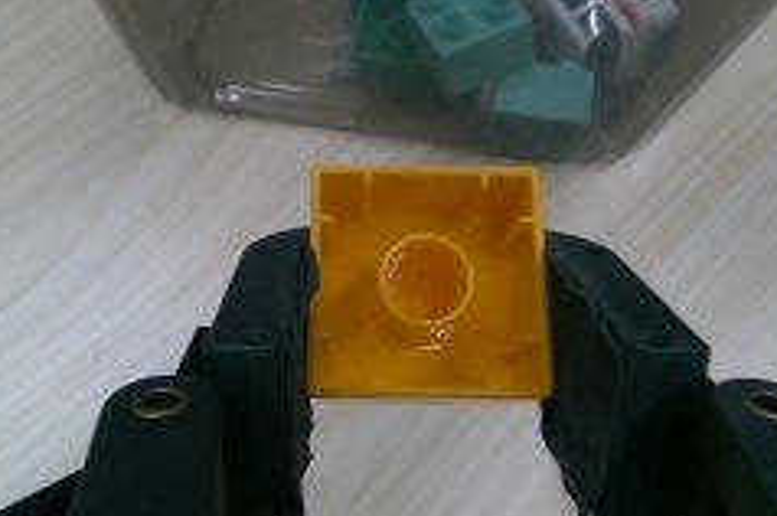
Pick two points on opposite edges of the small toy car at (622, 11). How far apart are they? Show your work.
Actual size ≈ 3.6 cm
Opposite edges: (536, 2), (675, 17)
Size in pixels = √((675 − 536)² + (17 − 2)²) = 140 px
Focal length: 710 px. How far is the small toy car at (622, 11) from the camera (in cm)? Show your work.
Distance from the camera = focal length × actual size ÷ size in pixels = 710 × 3.6 ÷ 140 = 18.3 cm
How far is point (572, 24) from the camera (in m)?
0.189
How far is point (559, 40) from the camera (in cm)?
19.7
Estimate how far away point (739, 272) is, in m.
0.248
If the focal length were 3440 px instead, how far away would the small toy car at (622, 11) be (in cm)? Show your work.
Distance from the camera = focal length × actual size ÷ size in pixels = 3440 × 3.6 ÷ 140 = 88.5 cm
